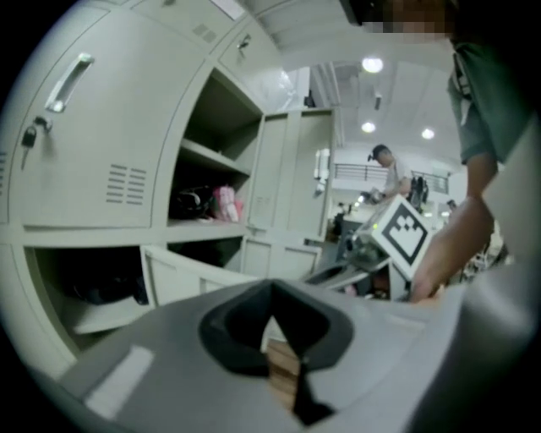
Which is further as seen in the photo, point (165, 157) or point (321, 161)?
point (321, 161)

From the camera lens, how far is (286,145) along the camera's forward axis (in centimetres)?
39.1

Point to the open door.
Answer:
[194, 272]

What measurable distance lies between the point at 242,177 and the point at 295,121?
29.6cm

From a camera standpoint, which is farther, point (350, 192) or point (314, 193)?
point (350, 192)

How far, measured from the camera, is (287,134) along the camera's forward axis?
0.387 m

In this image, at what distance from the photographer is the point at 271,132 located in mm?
422

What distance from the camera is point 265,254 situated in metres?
0.424

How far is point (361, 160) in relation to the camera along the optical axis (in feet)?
17.579

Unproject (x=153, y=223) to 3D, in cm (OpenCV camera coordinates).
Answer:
(-22.3, 1.1, 18.9)

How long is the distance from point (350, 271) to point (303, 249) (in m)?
0.246

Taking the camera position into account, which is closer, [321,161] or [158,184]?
[158,184]

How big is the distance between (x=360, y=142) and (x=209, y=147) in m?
7.749

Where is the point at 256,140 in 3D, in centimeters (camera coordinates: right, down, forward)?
(-6.3, -32.6, 48.4)

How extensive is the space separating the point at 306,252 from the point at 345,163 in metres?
7.158

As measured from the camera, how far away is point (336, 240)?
14.076ft

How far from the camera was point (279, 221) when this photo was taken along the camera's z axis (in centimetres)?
40.2

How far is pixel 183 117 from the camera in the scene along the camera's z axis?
0.626 ft
